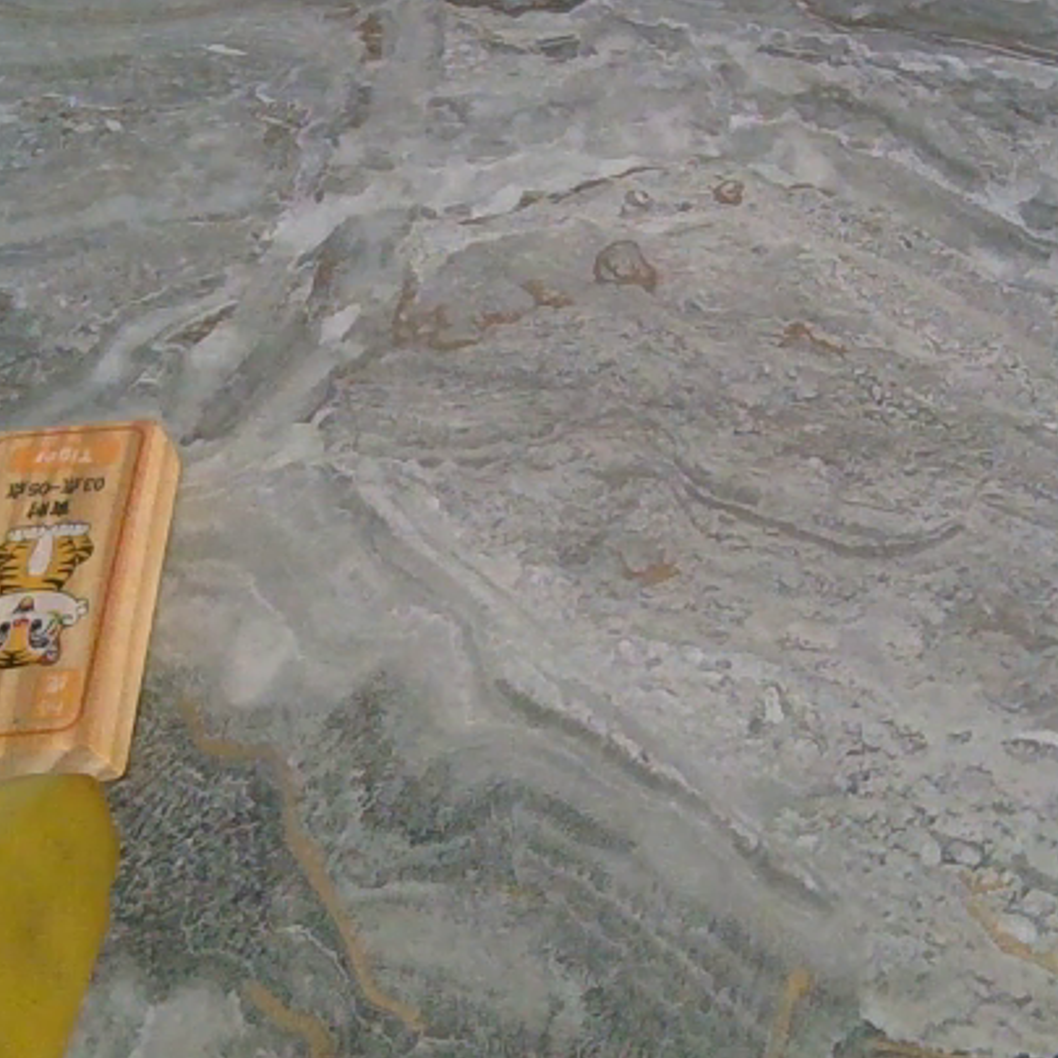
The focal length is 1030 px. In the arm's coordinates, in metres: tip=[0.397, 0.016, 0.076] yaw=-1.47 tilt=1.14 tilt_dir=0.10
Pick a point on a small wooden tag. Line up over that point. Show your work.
Small wooden tag: pixel (43, 599)
Going straight down, the gripper lands at: (619, 981)
Gap right in the picture ≈ -0.090 m
Gap up in the picture ≈ 0.050 m
Picture right, in the arm's axes = (cos(yaw), sin(yaw)) = (cos(-1.47), sin(-1.47)) = (0.101, -0.995)
Picture up, in the arm's axes = (-sin(yaw), cos(yaw)) = (0.995, 0.101)
Move = gap right × picture right + gap up × picture up = -0.090 × (0.101, -0.995) + 0.050 × (0.995, 0.101) = (0.041, 0.095) m
Target = tip + move = (0.397, 0.016) + (0.041, 0.095) = (0.438, 0.111) m
Length of the move = √(0.041² + 0.095²) = 0.103 m
Already lined up (within 0.02 m)? 0.103 ≥ 0.02, so no
